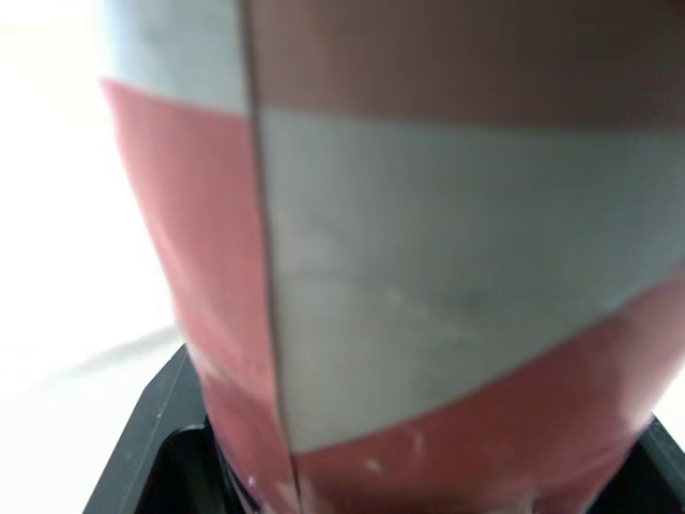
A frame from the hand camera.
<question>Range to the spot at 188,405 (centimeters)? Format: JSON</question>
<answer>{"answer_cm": 6.7}</answer>
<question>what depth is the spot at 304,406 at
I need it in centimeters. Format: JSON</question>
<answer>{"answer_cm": 6.0}</answer>
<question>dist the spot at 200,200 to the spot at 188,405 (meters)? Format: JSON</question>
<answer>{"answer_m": 0.034}</answer>
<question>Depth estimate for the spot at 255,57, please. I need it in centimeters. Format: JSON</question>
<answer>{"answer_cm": 4.6}</answer>
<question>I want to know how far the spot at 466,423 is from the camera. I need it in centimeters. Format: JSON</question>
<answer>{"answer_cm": 5.7}</answer>
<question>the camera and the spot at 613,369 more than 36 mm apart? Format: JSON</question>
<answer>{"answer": true}</answer>
